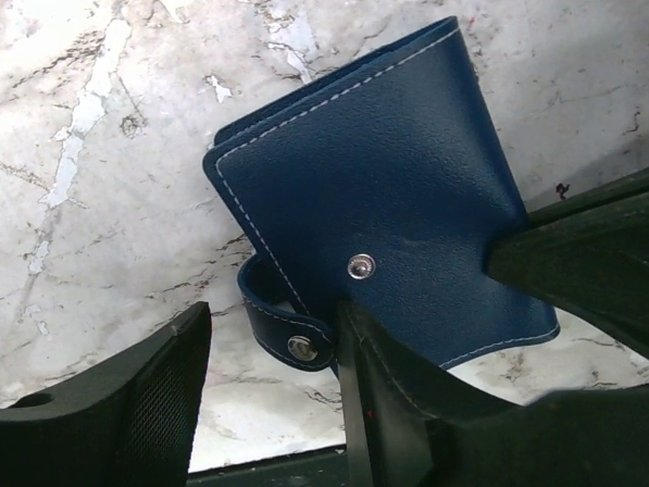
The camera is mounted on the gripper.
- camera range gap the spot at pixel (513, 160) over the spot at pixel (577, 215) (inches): 1.0
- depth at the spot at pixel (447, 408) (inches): 2.7
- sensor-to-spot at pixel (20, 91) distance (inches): 5.3
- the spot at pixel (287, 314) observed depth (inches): 5.6
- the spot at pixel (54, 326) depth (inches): 6.6
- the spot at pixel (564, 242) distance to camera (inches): 5.0
